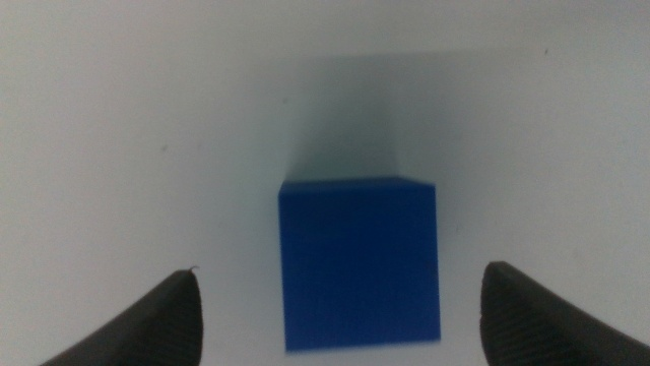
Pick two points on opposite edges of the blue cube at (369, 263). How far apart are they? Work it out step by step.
Real size ≈ 5.0 cm
Endpoints: (282, 267), (436, 260)
Apparent size = √((436 − 282)² + (267 − 260)²) = 154 px
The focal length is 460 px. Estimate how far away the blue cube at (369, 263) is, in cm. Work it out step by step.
Depth = focal length × real size / apparent size = 460 × 5.0 / 154 = 14.9 cm
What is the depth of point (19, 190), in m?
0.188
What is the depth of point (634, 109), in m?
0.203
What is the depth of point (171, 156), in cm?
19.1
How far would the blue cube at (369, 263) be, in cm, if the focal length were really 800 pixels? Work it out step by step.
Depth = focal length × real size / apparent size = 800 × 5.0 / 154 = 26.0 cm
